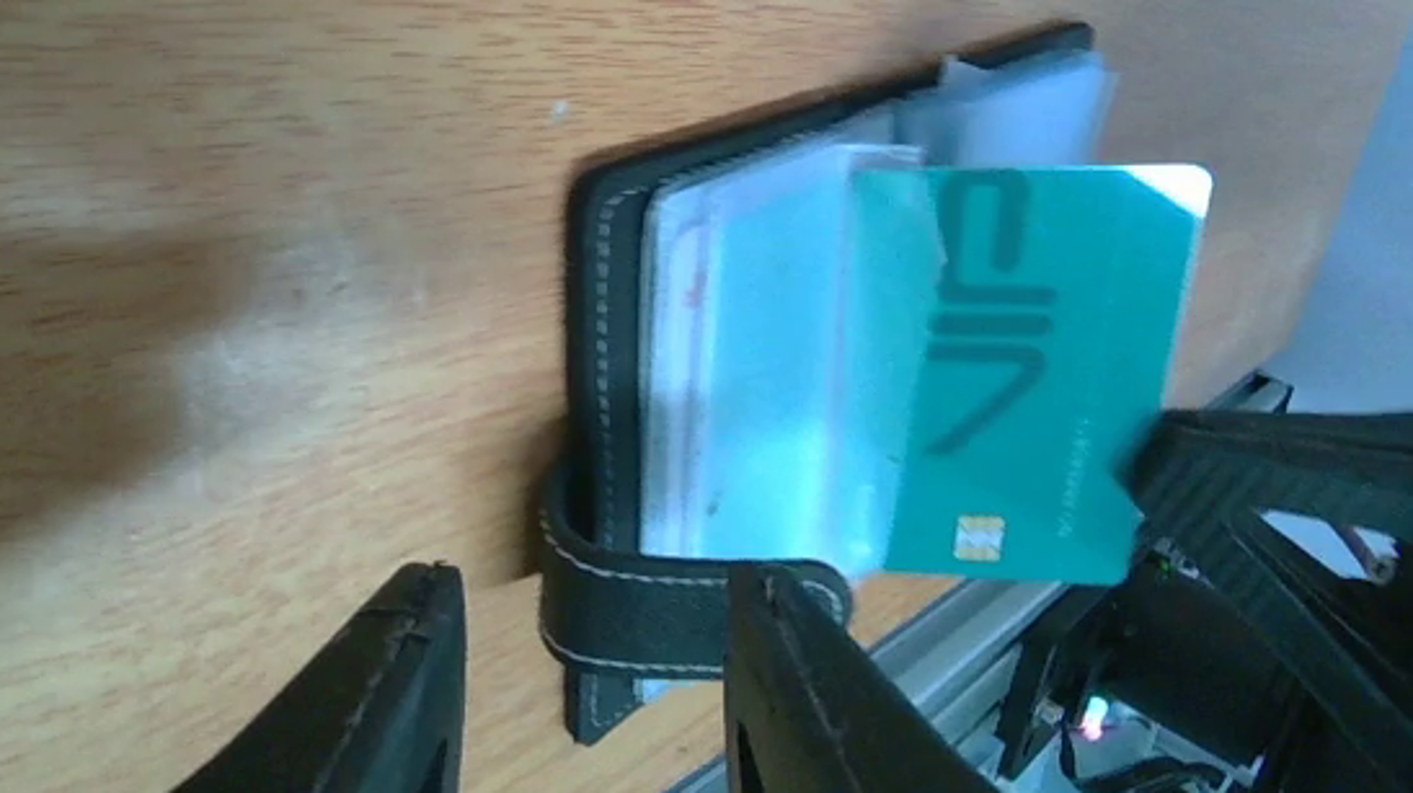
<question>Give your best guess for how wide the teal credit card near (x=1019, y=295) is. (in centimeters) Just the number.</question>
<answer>5.4</answer>
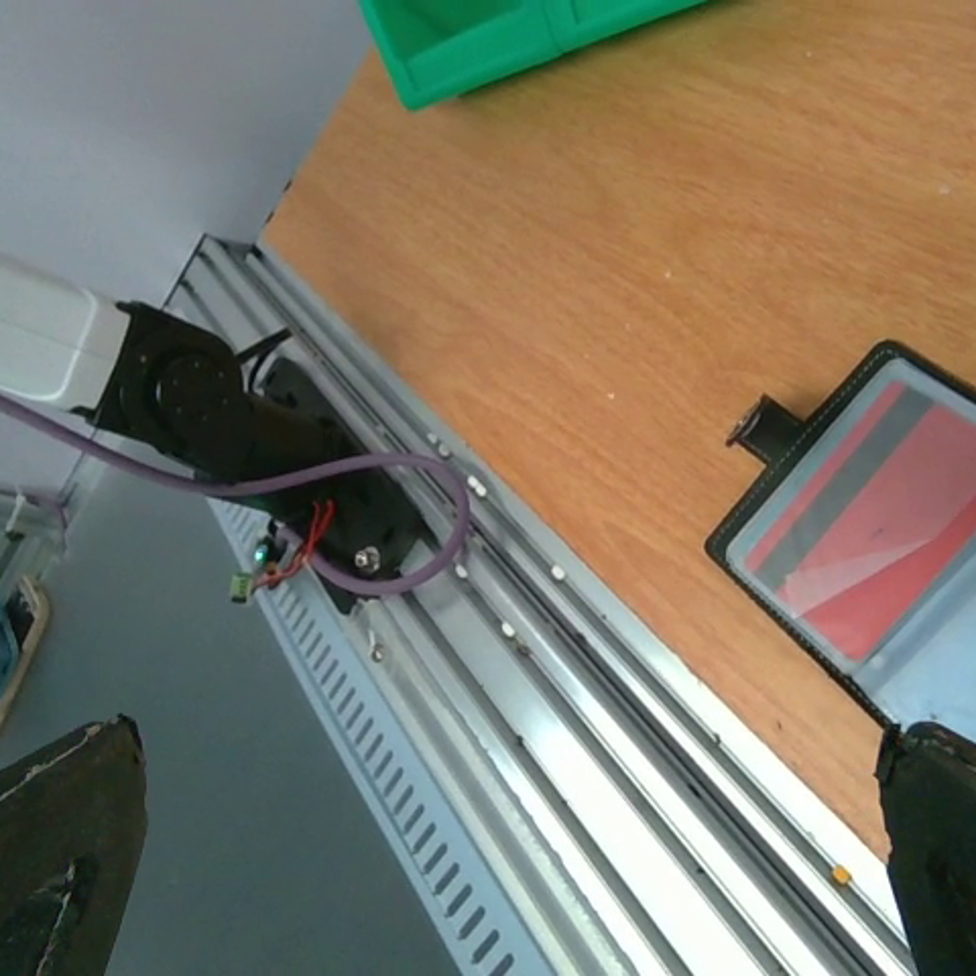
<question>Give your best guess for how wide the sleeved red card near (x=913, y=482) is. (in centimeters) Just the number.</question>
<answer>5.3</answer>
